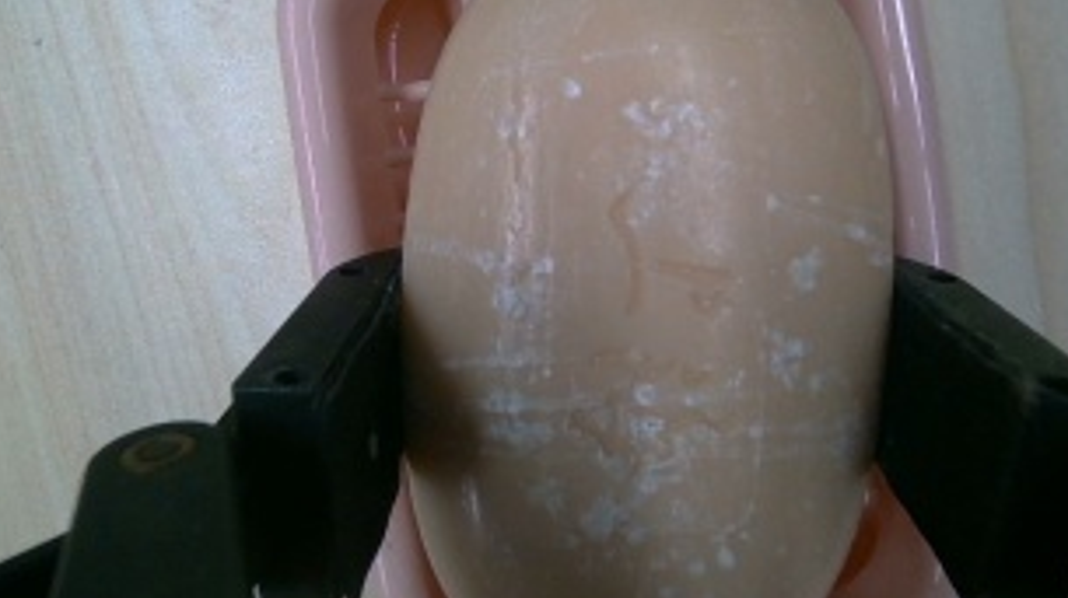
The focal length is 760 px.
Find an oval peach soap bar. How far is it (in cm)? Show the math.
Position in the image: (646, 305)
Endpoints: (403, 287), (886, 298)
Apparent size = √((886 − 403)² + (298 − 287)²) = 483 px
Real size ≈ 5.0 cm
Distance = focal length × real size / apparent size = 760 × 5.0 / 483 = 7.9 cm
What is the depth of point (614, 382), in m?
0.07
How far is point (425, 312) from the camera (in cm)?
7.8
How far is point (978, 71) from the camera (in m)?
0.13
